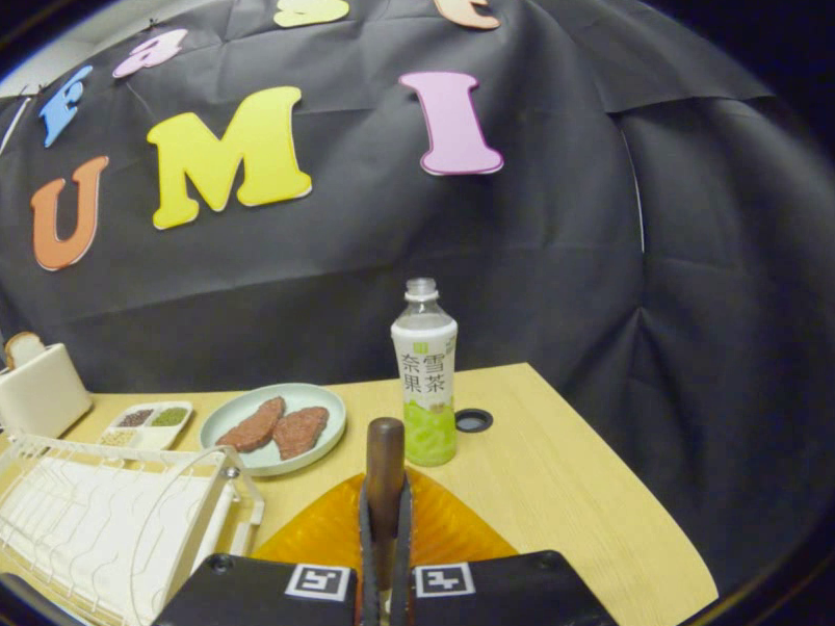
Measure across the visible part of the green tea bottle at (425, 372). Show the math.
Actual span ≈ 4.9 cm
Edges: (398, 372), (453, 372)
Span in pixels = 453 - 398 = 55 px
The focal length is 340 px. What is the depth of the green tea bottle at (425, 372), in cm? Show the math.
Depth = focal length · actual span / span in pixels = 340 · 4.9 / 55 = 30.3 cm
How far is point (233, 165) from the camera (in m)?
0.508
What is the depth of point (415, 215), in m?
0.567
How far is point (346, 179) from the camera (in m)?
0.538
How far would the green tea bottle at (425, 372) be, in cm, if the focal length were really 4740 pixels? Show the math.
Depth = focal length · actual span / span in pixels = 4740 · 4.9 / 55 = 422.3 cm
